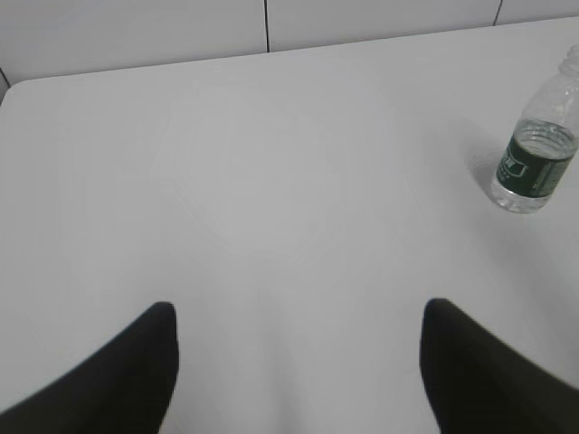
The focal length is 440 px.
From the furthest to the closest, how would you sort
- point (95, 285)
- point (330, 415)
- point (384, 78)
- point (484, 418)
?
point (384, 78) → point (95, 285) → point (330, 415) → point (484, 418)

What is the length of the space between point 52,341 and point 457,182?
0.451 m

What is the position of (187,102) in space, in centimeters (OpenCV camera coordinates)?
(-14.9, -14.6, 65.3)

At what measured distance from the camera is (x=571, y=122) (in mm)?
395

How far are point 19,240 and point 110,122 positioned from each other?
8.34 inches

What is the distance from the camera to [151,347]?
99mm

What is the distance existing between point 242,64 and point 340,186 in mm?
315

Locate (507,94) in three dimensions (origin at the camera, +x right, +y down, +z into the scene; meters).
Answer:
(0.310, -0.153, 0.637)

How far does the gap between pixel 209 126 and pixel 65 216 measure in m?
0.215

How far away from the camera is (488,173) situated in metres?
0.530

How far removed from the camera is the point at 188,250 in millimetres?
468

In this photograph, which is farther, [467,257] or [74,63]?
[74,63]

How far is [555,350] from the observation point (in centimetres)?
38.0

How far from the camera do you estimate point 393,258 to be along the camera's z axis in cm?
45.1

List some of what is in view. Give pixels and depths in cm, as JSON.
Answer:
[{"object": "bare table", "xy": [252, 181], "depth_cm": 53.5}, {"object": "cestbon bottle", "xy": [536, 148], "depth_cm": 42.2}]

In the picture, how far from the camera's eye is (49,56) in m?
0.703

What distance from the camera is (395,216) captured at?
0.489 m

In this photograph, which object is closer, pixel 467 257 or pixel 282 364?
pixel 282 364
